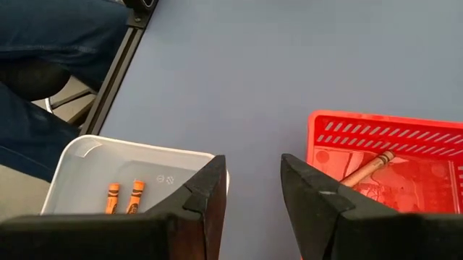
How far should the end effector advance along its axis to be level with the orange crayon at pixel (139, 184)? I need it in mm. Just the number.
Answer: 92
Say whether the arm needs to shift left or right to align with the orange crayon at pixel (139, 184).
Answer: left
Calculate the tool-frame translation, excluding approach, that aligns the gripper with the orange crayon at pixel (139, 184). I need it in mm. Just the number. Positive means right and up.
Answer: (-96, -71)
